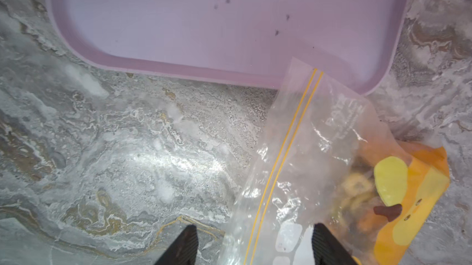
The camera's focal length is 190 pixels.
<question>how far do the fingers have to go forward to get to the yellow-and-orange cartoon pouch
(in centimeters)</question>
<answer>5.9 centimeters</answer>
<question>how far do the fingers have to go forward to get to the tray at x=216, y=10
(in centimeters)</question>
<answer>11.0 centimeters</answer>
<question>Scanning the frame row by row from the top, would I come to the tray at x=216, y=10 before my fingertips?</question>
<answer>Yes</answer>
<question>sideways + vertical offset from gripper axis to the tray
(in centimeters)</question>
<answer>Left 3.0 centimeters and up 10.1 centimeters</answer>
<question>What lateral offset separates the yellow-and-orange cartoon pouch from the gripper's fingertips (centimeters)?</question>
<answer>Right 13.0 centimeters</answer>
